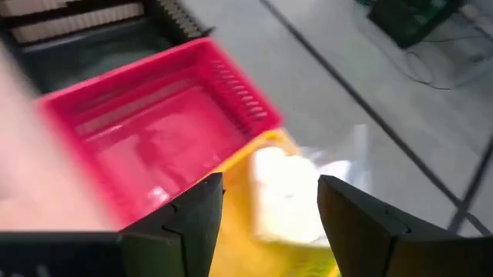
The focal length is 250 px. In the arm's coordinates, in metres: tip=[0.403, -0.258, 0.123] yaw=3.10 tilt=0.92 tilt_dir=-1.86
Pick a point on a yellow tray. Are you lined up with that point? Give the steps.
Yellow tray: pixel (230, 246)
Spot straight below the gripper: (212, 232)
Error right in the picture ≈ 0.016 m
Error up in the picture ≈ -0.011 m
Picture right, in the arm's axes = (cos(yaw), sin(yaw)) = (cos(3.10), sin(3.10)) = (-0.999, 0.042)
Picture up, in the arm's axes = (-sin(yaw), cos(yaw)) = (-0.042, -0.999)
Move = error right × picture right + error up × picture up = 0.016 × (-0.999, 0.042) + (-0.011) × (-0.042, -0.999) = (-0.016, 0.012) m
New position = tip + move = (0.403, -0.258) + (-0.016, 0.012) = (0.387, -0.246) m
Length of the move = √((-0.016)² + 0.012²) = 0.02000 m
Lined up (within 0.02 m)? 0.02000 ≥ 0.02, so no
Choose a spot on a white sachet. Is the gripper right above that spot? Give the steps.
White sachet: pixel (286, 191)
Spot straight below the gripper: (212, 232)
Error right in the picture ≈ 0.040 m
Error up in the picture ≈ 0.020 m
Picture right, in the arm's axes = (cos(yaw), sin(yaw)) = (cos(3.10), sin(3.10)) = (-0.999, 0.042)
Picture up, in the arm's axes = (-sin(yaw), cos(yaw)) = (-0.042, -0.999)
Move = error right × picture right + error up × picture up = 0.040 × (-0.999, 0.042) + 0.020 × (-0.042, -0.999) = (-0.041, -0.018) m
New position = tip + move = (0.403, -0.258) + (-0.041, -0.018) = (0.362, -0.276) m
Length of the move = √((-0.041)² + (-0.018)²) = 0.045 m
Lined up (within 0.02 m)? 0.045 ≥ 0.02, so no
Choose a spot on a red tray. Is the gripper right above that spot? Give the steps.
Red tray: pixel (154, 122)
Spot straight below the gripper: (212, 232)
Error right in the picture ≈ -0.066 m
Error up in the picture ≈ 0.097 m
Picture right, in the arm's axes = (cos(yaw), sin(yaw)) = (cos(3.10), sin(3.10)) = (-0.999, 0.042)
Picture up, in the arm's axes = (-sin(yaw), cos(yaw)) = (-0.042, -0.999)
Move = error right × picture right + error up × picture up = -0.066 × (-0.999, 0.042) + 0.097 × (-0.042, -0.999) = (0.062, -0.100) m
New position = tip + move = (0.403, -0.258) + (0.062, -0.100) = (0.465, -0.358) m
Length of the move = √(0.062² + (-0.100)²) = 0.118 m
Lined up (within 0.02 m)? 0.118 ≥ 0.02, so no
